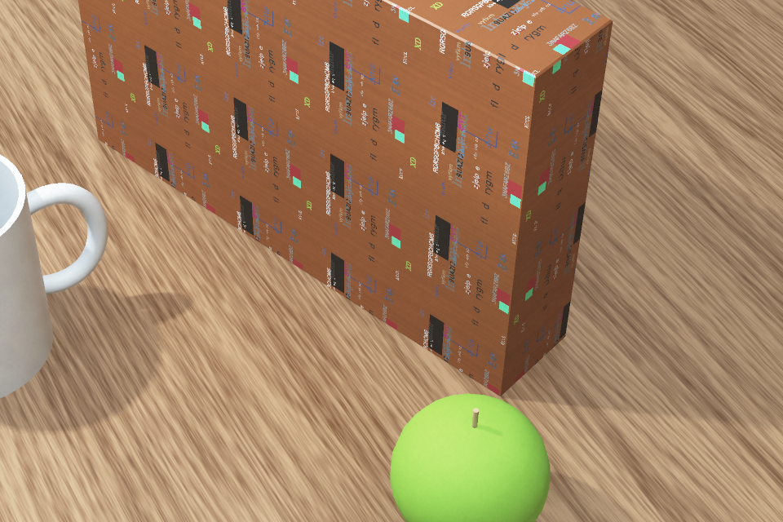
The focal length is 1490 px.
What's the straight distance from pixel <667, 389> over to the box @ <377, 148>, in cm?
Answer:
19.0
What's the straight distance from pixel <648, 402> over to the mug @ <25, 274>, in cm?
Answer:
30.5
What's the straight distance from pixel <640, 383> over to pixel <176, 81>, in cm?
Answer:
28.4
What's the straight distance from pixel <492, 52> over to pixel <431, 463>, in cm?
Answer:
17.3
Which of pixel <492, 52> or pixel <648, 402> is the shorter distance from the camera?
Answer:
pixel <492, 52>
